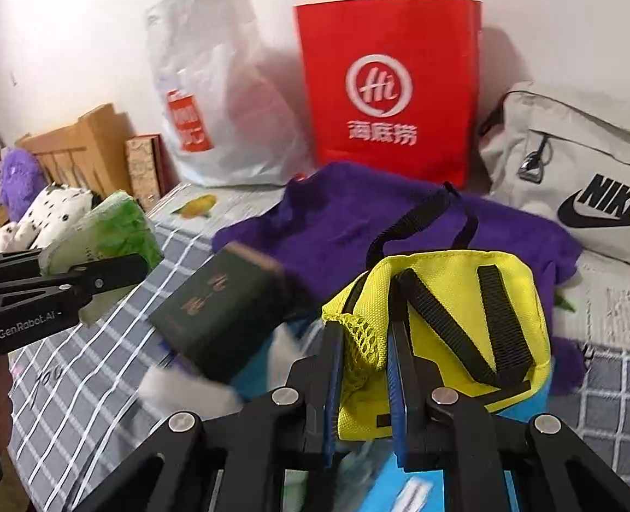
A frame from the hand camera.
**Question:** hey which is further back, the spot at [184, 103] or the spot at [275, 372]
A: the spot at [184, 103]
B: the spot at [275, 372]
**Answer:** A: the spot at [184, 103]

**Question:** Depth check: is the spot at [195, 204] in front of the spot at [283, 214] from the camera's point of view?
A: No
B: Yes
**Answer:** A: No

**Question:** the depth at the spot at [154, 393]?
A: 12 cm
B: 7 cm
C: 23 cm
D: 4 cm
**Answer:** C: 23 cm

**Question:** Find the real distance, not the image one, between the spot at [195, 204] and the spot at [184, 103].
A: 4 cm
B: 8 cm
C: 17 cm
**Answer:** C: 17 cm

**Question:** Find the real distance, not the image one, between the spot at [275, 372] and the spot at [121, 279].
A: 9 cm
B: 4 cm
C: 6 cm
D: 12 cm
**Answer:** D: 12 cm

